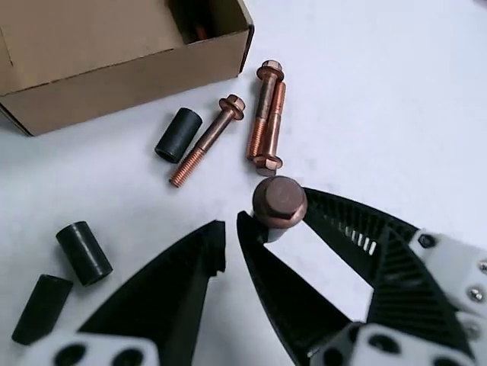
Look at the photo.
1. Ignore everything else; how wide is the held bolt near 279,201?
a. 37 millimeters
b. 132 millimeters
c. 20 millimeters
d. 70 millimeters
c.
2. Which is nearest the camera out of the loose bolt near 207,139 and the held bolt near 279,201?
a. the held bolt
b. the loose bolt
a.
